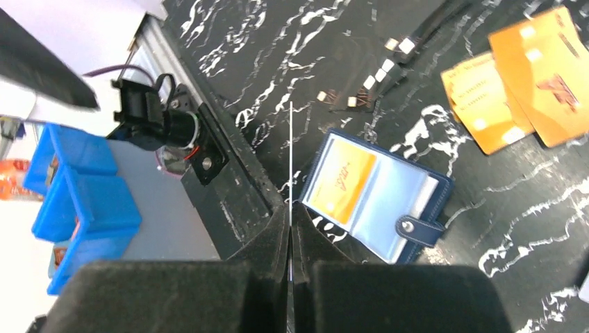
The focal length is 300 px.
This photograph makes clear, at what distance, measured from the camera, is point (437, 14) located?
30.7 cm

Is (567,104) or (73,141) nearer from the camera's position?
(567,104)

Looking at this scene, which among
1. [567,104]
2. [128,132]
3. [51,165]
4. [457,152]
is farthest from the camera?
[51,165]

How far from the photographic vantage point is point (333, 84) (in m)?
0.373

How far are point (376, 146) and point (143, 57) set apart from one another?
1.866 ft

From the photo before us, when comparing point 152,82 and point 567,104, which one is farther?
point 152,82

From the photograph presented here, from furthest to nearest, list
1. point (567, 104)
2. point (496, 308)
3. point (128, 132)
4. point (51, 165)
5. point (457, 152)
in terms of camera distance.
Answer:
point (51, 165) > point (128, 132) > point (457, 152) > point (567, 104) > point (496, 308)

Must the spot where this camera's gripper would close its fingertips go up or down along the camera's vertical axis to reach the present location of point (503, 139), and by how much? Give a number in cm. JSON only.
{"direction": "up", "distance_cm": 4.6}

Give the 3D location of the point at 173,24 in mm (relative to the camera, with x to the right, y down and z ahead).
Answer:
(-242, -289, 594)

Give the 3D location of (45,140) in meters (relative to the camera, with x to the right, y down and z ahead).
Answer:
(-0.566, -0.066, 0.675)

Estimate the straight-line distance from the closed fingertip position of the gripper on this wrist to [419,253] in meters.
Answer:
0.212

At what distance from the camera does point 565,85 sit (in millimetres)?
238

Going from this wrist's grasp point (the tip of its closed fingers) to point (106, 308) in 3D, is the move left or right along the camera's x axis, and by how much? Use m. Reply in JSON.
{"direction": "left", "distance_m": 0.017}

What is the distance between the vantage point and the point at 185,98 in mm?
545

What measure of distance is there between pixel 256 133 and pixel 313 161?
0.109 m

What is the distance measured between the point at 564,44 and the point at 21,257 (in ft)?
4.236

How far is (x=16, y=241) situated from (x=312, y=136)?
3.508 ft

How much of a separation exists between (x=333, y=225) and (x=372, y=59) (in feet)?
0.652

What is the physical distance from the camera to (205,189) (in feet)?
1.636

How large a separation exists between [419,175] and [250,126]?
26.0cm

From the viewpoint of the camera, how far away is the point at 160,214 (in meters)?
0.571

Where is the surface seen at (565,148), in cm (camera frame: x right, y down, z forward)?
(22.3, -1.8, 24.6)

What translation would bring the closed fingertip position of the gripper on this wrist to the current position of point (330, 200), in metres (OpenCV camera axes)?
(0.044, 0.017, 0.205)

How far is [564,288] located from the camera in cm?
24.1

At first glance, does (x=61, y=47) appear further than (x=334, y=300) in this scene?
Yes

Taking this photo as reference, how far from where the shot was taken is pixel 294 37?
1.366ft

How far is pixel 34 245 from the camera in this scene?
90.3cm
